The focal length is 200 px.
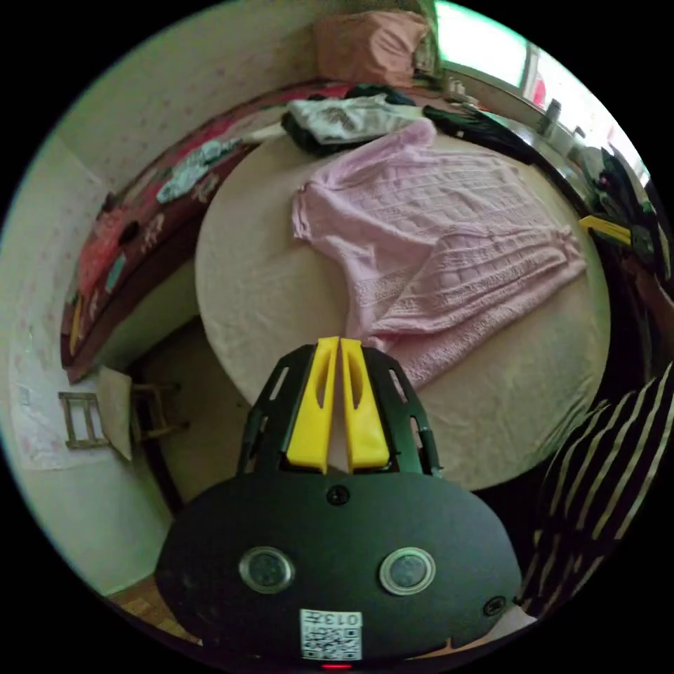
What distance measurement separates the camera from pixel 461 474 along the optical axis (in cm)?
18.3

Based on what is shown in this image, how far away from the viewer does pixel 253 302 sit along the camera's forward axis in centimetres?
24.3

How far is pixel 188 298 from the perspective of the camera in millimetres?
717

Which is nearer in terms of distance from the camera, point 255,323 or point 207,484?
point 255,323

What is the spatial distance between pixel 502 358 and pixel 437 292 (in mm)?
124

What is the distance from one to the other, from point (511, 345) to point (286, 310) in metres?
0.296

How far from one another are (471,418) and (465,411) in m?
0.014

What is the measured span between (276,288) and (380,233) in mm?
157

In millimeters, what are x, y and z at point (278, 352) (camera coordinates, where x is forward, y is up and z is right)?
(227, -12, -74)

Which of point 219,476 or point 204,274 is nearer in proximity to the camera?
point 204,274

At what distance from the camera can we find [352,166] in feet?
0.877

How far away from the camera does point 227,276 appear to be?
25.7 cm

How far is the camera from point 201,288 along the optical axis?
0.260 metres

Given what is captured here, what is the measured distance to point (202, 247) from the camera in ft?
0.917

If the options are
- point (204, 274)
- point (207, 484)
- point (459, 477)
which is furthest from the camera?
point (207, 484)

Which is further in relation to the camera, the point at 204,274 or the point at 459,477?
the point at 204,274

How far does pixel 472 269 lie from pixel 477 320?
6.4 cm

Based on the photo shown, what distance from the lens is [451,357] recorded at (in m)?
0.193

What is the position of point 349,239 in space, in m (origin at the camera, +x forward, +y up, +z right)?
(0.240, 0.137, 0.013)

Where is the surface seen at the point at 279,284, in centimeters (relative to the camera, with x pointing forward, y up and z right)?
(24.4, 7.6, -8.0)

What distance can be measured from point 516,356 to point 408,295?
0.564ft

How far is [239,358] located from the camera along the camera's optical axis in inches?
9.11

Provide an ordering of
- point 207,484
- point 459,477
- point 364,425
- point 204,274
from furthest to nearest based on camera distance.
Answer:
point 207,484 > point 204,274 > point 459,477 > point 364,425
